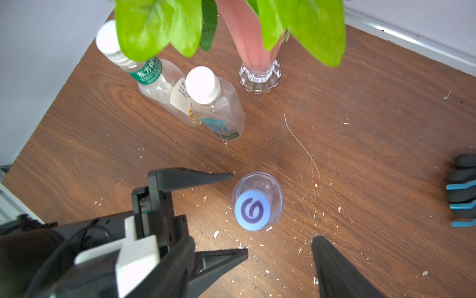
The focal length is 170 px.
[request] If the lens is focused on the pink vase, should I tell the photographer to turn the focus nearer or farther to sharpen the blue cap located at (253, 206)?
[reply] nearer
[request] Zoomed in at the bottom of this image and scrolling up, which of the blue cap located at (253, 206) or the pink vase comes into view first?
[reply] the blue cap
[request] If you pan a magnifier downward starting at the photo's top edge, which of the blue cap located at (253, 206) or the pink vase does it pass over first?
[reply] the pink vase
